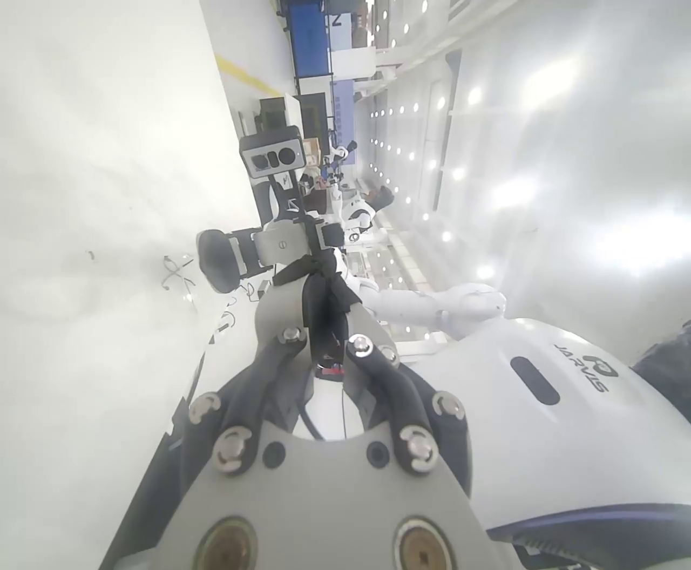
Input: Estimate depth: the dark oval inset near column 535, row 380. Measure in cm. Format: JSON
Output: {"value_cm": 32}
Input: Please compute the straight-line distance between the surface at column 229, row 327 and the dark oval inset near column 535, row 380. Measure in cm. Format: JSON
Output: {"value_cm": 189}
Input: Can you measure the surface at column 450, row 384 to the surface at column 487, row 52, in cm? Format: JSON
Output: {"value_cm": 600}
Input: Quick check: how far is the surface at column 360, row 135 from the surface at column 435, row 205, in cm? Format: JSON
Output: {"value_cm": 275}
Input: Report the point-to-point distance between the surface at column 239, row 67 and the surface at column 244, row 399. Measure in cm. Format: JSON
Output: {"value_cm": 322}
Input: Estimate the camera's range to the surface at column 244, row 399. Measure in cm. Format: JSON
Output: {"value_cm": 7}
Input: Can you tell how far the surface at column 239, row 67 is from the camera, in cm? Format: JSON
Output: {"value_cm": 233}
